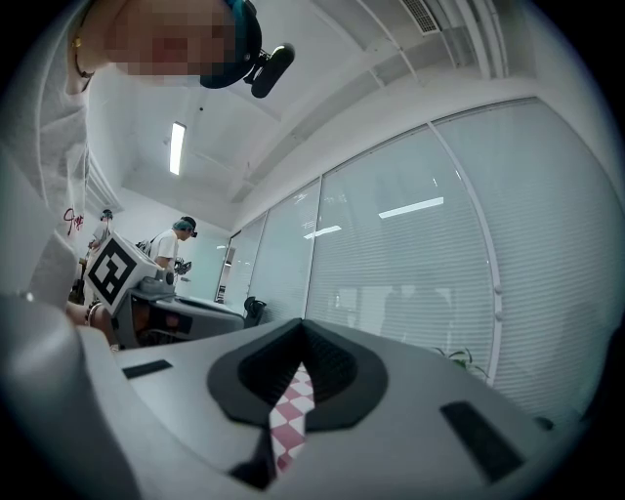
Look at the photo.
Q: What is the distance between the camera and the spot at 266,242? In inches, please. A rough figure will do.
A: 75 in
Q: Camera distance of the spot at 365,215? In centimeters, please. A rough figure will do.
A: 95 cm
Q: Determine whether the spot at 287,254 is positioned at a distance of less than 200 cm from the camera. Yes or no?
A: yes
